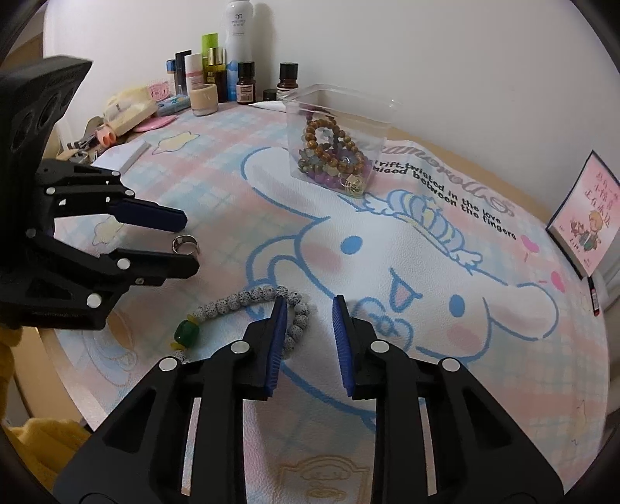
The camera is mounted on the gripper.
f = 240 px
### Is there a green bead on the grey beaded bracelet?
Yes, there is.

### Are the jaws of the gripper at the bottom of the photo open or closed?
Open

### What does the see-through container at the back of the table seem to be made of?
It seems to be made of clear plastic.

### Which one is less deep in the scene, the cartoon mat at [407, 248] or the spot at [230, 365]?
the spot at [230, 365]

